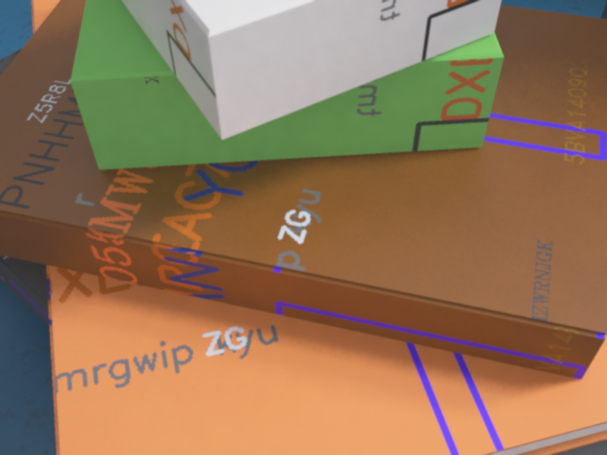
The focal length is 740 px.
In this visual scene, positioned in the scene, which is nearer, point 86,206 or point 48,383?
point 86,206

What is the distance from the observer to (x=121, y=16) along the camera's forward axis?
0.620ft

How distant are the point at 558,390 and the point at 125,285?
11.3cm

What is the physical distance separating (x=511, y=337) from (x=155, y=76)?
104 mm

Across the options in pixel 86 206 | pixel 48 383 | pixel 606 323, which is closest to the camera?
pixel 606 323

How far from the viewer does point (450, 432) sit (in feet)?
0.56

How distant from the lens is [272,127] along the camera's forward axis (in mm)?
190

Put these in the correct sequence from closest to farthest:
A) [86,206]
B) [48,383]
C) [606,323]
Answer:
[606,323], [86,206], [48,383]

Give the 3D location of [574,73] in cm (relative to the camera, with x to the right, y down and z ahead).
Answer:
(8.1, -4.6, 22.1)

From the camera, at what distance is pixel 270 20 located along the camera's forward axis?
0.14m

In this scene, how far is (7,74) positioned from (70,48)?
2.1 centimetres

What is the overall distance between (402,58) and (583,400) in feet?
0.30

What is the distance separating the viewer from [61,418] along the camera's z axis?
0.576 feet

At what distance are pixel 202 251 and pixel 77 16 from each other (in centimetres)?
10.8

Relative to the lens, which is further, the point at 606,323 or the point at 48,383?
the point at 48,383

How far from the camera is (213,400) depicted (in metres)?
0.18

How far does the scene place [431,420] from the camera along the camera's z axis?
0.17m

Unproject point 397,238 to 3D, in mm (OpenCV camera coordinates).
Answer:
(23, 3, 183)

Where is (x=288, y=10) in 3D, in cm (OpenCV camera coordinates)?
(-0.3, -4.2, 14.4)

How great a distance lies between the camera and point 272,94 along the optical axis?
0.16 metres

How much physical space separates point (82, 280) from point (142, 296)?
1.8cm

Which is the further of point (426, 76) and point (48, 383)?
point (48, 383)

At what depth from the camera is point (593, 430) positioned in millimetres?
183
